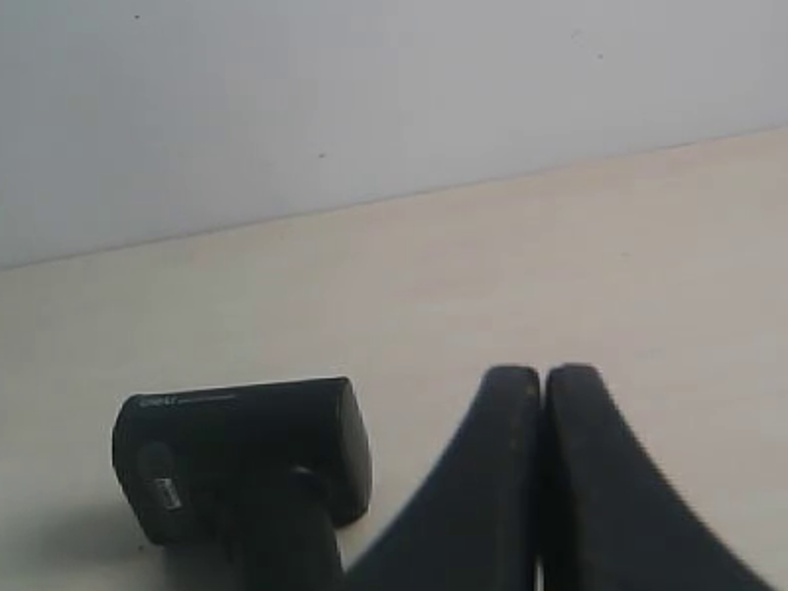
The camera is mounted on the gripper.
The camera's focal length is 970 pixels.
[INFO] the barcode scanner left/right of gripper: left
[INFO] end effector to the barcode scanner axial: 0.224 m
